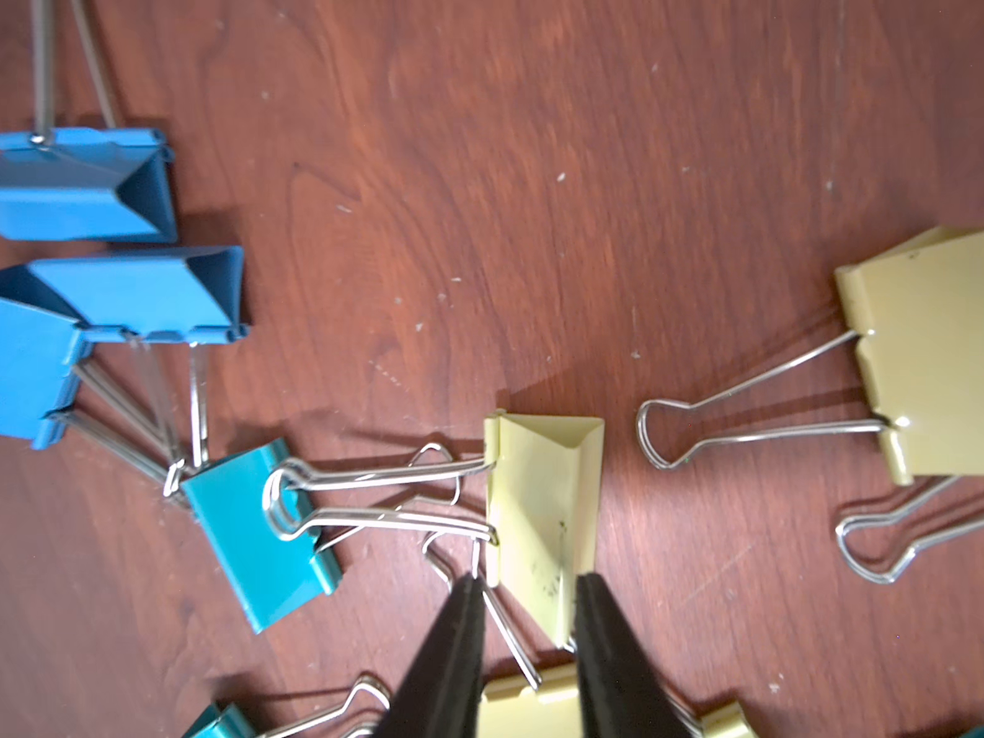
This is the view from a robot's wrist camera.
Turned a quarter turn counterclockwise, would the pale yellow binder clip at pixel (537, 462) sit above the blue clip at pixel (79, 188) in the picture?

Yes.

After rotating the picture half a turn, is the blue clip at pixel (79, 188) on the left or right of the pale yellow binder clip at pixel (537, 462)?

Right.

